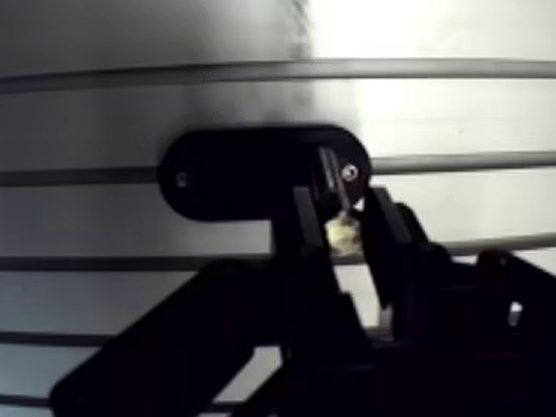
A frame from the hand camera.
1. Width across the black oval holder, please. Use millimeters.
About 45 mm.
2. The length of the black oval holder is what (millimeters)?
About 105 mm.
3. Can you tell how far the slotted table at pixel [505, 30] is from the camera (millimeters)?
About 271 mm.
